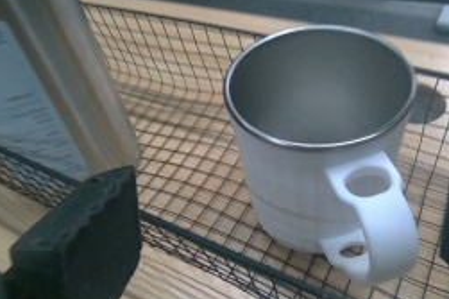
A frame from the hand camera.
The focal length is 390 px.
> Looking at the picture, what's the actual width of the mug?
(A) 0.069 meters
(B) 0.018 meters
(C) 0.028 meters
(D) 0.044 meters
(A) 0.069 meters
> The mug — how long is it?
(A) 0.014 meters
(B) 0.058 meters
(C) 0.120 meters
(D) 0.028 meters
(C) 0.120 meters
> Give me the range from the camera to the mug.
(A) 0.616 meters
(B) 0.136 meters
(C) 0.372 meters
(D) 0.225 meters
(D) 0.225 meters
